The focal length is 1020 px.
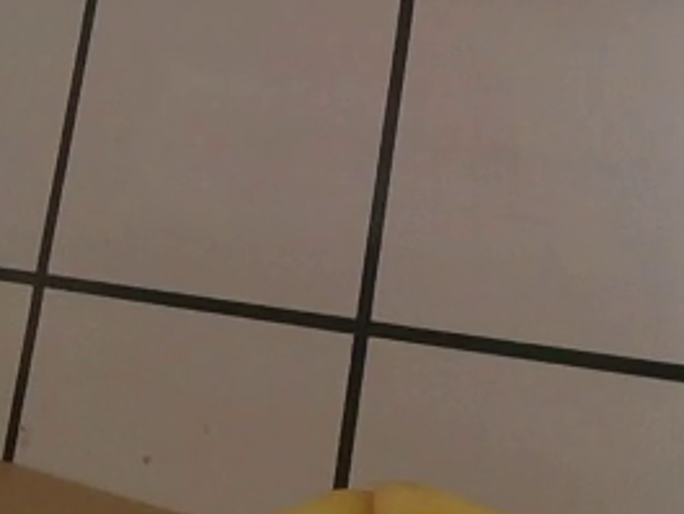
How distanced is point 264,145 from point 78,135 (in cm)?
6.0

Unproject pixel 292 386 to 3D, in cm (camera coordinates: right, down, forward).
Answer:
(-1.3, 3.3, 26.7)

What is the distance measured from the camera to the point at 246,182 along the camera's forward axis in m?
0.277

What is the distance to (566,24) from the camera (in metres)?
0.251

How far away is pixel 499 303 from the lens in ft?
0.821

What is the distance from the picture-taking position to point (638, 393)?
0.237 meters

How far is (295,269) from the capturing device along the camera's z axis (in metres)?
0.270

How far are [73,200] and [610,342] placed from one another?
6.13 inches

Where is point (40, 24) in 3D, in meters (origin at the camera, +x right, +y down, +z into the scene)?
(-0.092, -0.071, 0.308)

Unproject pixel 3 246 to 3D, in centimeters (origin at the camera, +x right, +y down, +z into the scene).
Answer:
(-10.0, -0.3, 30.3)

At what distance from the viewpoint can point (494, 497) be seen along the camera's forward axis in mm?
246

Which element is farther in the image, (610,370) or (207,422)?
(207,422)

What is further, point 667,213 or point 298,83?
point 298,83

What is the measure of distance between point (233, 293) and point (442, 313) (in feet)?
0.190

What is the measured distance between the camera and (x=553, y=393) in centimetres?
24.4

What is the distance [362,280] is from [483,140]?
47 mm

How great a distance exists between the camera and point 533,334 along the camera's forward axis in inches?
9.71

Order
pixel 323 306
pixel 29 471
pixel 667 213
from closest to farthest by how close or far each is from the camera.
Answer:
1. pixel 667 213
2. pixel 323 306
3. pixel 29 471

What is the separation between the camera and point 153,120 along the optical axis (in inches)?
11.40

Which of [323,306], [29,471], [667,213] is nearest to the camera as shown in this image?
[667,213]

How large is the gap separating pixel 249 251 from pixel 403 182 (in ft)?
0.152

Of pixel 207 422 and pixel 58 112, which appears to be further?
pixel 58 112

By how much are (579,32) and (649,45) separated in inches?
0.68
